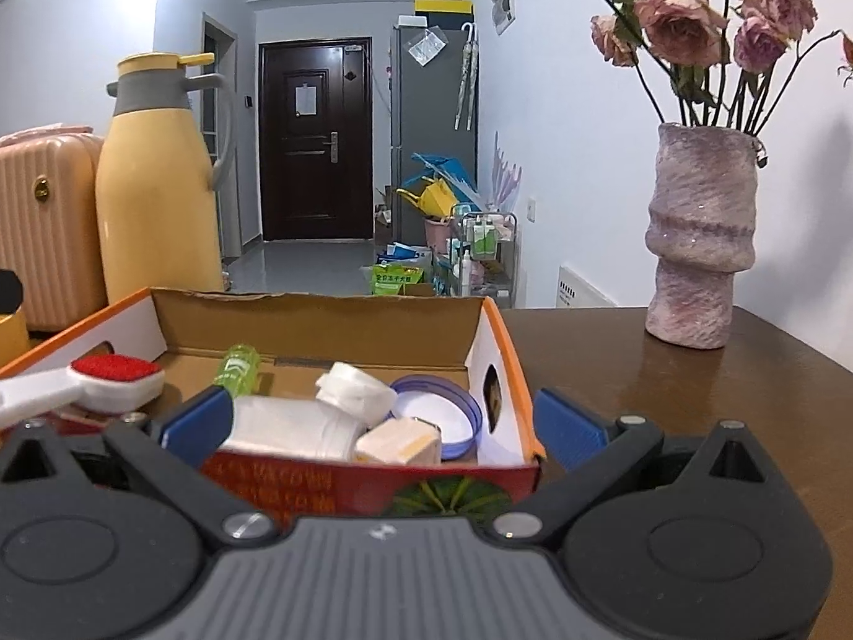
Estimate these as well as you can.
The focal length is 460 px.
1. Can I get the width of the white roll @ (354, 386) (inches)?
Roughly 1.0 inches
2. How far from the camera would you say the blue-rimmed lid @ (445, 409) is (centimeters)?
Roughly 31.6 centimeters
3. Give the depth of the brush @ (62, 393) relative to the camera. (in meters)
Roughly 0.204 meters
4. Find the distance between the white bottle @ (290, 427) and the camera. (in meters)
Roughly 0.244 meters
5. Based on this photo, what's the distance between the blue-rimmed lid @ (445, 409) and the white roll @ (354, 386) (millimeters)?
Roughly 89 millimeters
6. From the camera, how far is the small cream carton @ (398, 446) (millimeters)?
Roughly 230 millimeters
